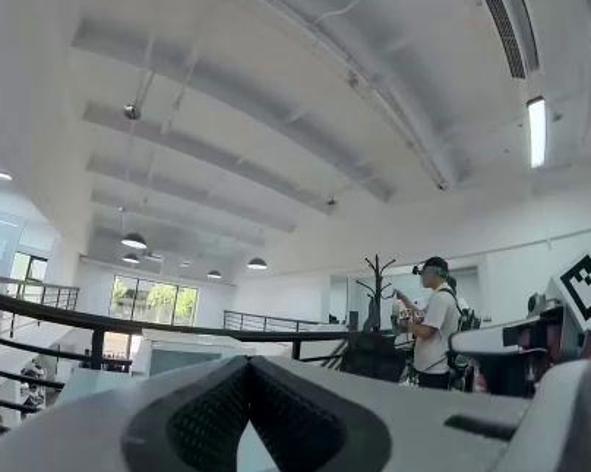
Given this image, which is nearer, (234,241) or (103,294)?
(103,294)

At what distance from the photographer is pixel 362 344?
1.73m

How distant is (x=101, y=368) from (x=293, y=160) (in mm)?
4043

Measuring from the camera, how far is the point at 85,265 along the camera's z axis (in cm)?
430.4

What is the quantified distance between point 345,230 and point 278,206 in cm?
178.5

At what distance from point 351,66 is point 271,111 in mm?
1298

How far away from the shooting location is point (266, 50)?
6.662 feet

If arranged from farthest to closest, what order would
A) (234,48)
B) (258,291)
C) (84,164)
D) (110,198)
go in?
(258,291)
(110,198)
(84,164)
(234,48)

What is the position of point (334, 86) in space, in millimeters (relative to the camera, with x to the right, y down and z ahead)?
(542, -1826, 2519)

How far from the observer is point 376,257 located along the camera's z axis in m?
2.19

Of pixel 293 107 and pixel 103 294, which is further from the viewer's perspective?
pixel 103 294

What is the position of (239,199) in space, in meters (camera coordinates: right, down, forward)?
(-1.374, -0.928, 5.353)

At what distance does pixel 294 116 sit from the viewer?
292.2 cm

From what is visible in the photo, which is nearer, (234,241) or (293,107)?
(293,107)

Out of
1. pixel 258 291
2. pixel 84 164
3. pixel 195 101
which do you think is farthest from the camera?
pixel 258 291

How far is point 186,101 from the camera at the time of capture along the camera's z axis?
8.691ft

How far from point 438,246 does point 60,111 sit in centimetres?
676.0

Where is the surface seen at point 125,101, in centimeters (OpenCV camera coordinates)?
(-239.4, -208.6, 239.0)

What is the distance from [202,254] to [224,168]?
336.9cm

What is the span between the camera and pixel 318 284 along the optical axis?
5.62m

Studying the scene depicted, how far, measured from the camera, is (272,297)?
613.9cm

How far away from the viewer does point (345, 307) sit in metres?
5.71

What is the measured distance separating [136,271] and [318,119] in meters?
5.77
